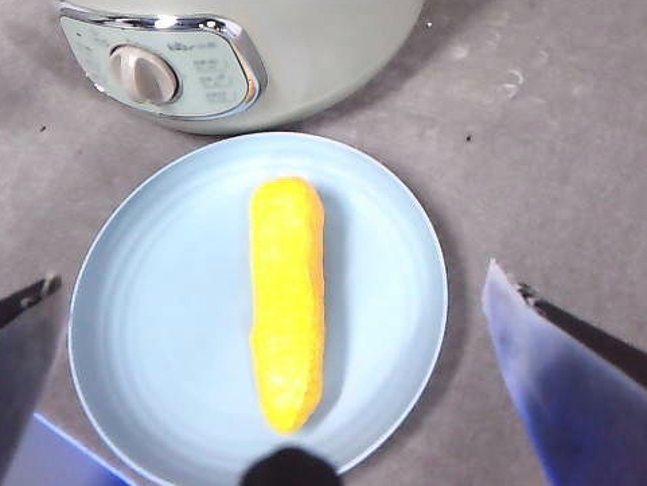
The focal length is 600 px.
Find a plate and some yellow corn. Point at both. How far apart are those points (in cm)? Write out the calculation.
Plate: at (160, 310), depth ≈ 34.1 cm
Yellow corn: at (287, 210), depth ≈ 32.0 cm
Gap across the image ≈ 9.1 cm
Depth gap = 34.1 - 32.0 = 2.1 cm
Straight-line distance = sqrt(gap across the image^2 + depth gap^2) = sqrt(9.1^2 + 2.1^2) = 9.3 cm
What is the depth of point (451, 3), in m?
0.438
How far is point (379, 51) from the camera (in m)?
0.372
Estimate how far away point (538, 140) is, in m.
0.360
